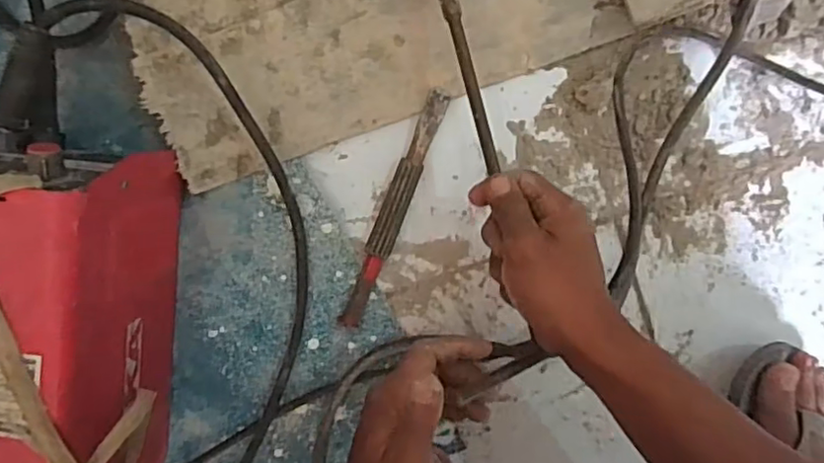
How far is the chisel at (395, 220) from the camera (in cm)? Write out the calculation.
Edges: (438, 91), (346, 328)
Physical size ~ 21.3 cm
Size in the image = sqrt((438 - 346)**2 + (328 - 91)**2) = 254 px
Focal length ~ 630 px
Distance = focal length * physical size / size in the image = 630 * 21.3 / 254 = 52.8 cm
